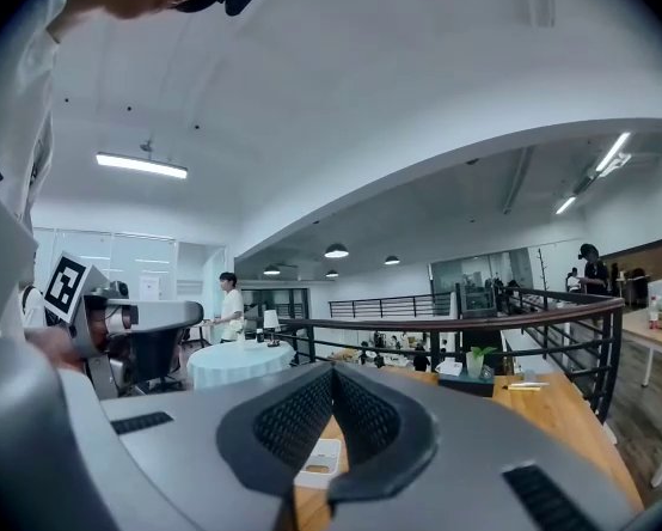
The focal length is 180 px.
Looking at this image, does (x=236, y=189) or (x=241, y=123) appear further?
(x=236, y=189)

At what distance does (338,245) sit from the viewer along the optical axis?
379.8cm

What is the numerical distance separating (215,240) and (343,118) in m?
2.909

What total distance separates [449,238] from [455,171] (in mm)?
2430

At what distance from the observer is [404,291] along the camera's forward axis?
5968 millimetres

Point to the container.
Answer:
(319,461)

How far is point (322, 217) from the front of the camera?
6.704 ft

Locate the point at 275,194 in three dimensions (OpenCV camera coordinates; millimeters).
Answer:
(-820, -1054, 2539)

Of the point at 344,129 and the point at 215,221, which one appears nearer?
the point at 344,129

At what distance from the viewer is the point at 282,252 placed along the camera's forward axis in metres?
6.195

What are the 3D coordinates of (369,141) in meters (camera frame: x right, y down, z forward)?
(0.358, -1.178, 1.517)

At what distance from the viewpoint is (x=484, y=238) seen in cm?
424.6

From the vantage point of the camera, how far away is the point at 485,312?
4.291 meters

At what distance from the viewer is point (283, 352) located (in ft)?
5.105

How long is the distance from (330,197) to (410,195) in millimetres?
2945

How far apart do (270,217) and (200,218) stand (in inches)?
61.30

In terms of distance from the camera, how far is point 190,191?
2.738 meters

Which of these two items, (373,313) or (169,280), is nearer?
(169,280)
